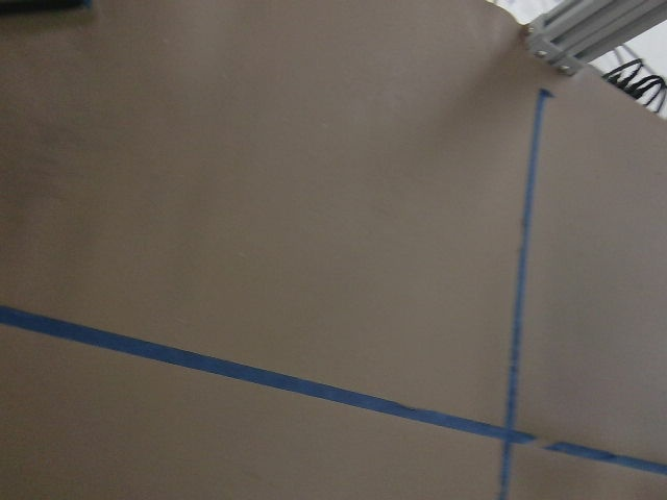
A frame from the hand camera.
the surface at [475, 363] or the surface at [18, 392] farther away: The surface at [475, 363].
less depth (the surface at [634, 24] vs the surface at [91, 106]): The surface at [91, 106].
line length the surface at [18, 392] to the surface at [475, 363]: 34.5 centimeters.
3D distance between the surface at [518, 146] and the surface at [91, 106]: 39.0 centimeters.
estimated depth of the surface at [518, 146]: 49.4 centimeters.
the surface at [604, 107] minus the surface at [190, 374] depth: 24.5 centimeters.
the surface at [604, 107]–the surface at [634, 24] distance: 13.2 centimeters.
